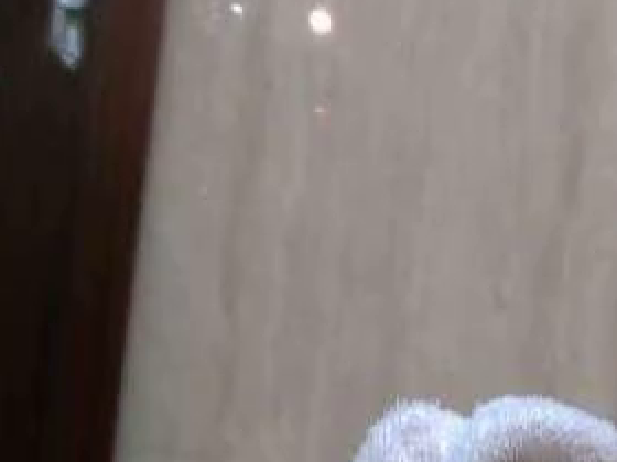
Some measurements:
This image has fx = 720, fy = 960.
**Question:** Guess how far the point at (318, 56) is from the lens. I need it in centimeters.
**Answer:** 74.8 centimeters from the camera.

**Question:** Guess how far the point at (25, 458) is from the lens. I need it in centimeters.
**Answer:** 83.2 centimeters from the camera.

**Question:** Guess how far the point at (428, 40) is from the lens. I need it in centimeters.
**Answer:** 74.4 centimeters from the camera.

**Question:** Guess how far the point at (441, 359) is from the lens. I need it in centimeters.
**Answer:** 72.0 centimeters from the camera.

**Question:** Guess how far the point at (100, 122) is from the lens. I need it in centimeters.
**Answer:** 73.2 centimeters from the camera.

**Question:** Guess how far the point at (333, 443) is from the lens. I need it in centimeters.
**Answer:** 72.0 centimeters from the camera.

